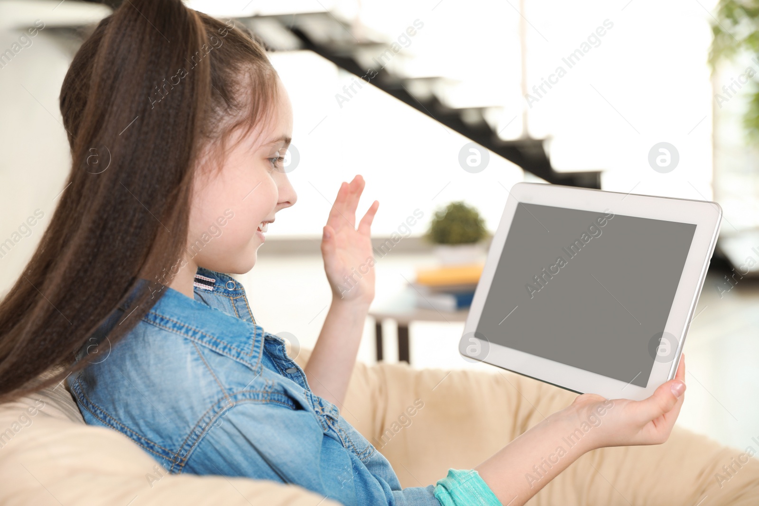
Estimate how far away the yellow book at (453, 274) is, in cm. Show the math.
Edge pixels: (415, 277), (481, 273)
Physical span ≈ 20.2 cm
Span in pixels = √((481 − 415)² + (277 − 273)²) = 66 px
Focal length ≈ 640 px
Distance from the camera = focal length × physical span / span in pixels = 640 × 20.2 / 66 = 195.9 cm
